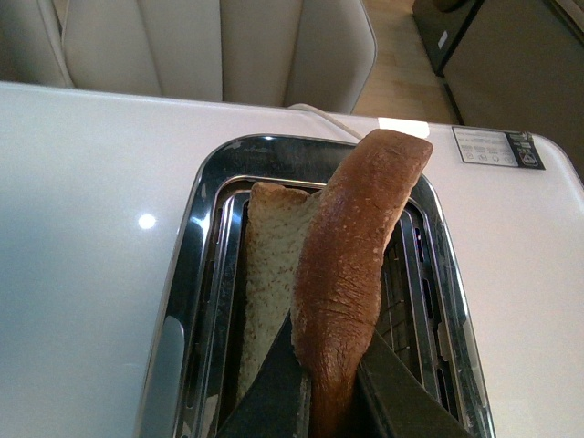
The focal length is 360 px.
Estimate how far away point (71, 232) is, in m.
0.389
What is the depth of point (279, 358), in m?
0.072
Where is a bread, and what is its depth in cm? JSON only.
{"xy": [363, 198], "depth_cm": 8.1}
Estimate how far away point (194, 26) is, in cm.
61.4
